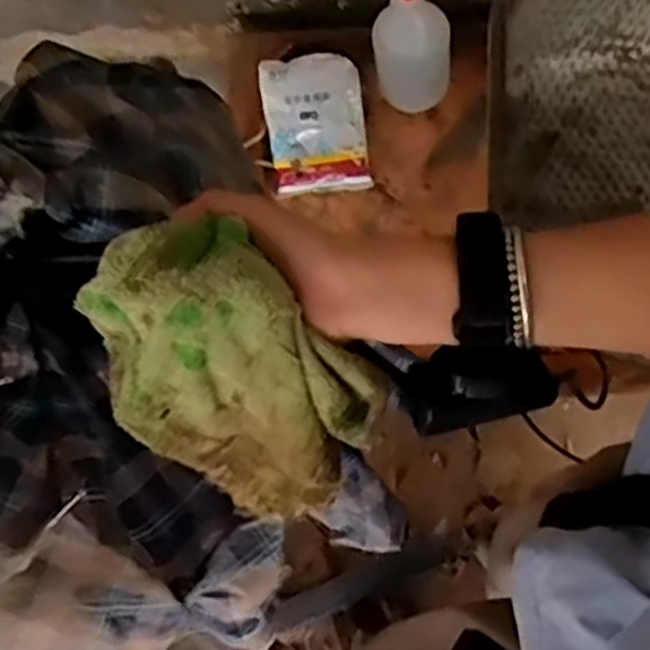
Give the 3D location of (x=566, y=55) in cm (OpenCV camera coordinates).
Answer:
(29.1, -32.4, 97.9)

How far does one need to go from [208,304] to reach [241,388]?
45mm

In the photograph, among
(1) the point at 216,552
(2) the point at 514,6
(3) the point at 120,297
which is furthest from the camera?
(2) the point at 514,6

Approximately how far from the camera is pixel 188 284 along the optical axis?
1.246 ft

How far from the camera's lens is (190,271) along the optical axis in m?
0.385

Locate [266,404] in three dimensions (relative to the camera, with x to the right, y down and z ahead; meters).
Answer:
(-0.028, 0.037, 0.396)

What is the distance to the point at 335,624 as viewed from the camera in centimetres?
133.6

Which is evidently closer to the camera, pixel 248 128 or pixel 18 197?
pixel 18 197

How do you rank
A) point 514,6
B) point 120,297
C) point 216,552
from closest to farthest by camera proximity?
point 120,297, point 216,552, point 514,6

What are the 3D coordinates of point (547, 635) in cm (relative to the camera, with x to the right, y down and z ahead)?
(12.9, 17.9, 48.4)

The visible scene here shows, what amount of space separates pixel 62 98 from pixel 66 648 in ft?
1.056

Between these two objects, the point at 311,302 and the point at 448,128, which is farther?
the point at 448,128

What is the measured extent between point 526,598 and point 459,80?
0.697m

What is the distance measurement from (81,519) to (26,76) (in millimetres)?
245

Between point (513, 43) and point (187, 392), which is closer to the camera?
point (187, 392)

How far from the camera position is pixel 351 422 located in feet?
1.346

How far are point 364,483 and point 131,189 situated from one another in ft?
0.919

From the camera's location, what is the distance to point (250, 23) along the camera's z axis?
105.5 cm

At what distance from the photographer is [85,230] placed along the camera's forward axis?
459 mm

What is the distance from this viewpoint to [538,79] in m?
0.988

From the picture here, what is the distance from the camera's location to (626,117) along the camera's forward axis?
0.995 meters

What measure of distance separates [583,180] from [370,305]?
0.681m

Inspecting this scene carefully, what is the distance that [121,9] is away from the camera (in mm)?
1074
